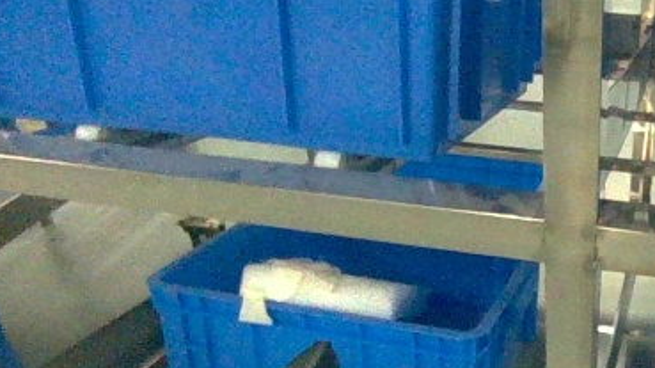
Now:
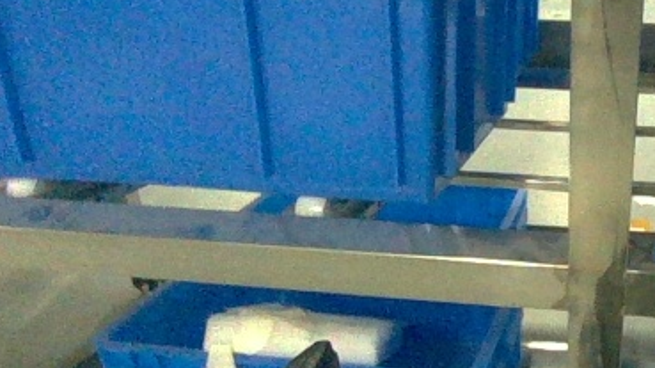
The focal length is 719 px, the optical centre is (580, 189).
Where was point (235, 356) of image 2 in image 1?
[266, 302]
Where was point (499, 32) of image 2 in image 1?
[516, 14]
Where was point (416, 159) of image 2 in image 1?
[419, 121]
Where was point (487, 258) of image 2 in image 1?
[474, 211]
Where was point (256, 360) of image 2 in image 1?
[285, 306]
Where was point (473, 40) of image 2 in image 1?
[482, 17]
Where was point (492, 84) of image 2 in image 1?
[505, 62]
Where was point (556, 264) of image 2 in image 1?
[534, 217]
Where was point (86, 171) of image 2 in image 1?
[140, 121]
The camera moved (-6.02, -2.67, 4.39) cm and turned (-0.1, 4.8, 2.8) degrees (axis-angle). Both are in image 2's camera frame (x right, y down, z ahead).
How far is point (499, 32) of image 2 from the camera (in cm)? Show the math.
Match in image 1: (516, 14)
Lens distortion: small
Without the rotation = (516, 14) rotated by (0.1, -4.8, -2.8) degrees = (446, 15)
Parallax in x = 446 − 499 = -53 px
Pixels from centre = 446 − 580 = -134 px
Depth = (focal length × move right − pixels from centre × move ahead) / parallax = (719 × (-6.02) − (-134) × 4.39) / (-53) = (-4328.38 − (-588.26)) / (-53) = -3740.12 / (-53) = 70.6 cm
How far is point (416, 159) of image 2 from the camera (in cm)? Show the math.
Match in image 1: (419, 121)
Lens distortion: small
Without the rotation = (419, 121) rotated by (0.1, -4.8, -2.8) degrees = (351, 128)
Parallax in x = 351 − 416 = -65 px
Pixels from centre = 351 − 580 = -229 px
Depth = (focal length × move right − pixels from centre × move ahead) / parallax = (719 × (-6.02) − (-229) × 4.39) / (-65) = (-4328.38 − (-1005.31)) / (-65) = -3323.07 / (-65) = 51.1 cm
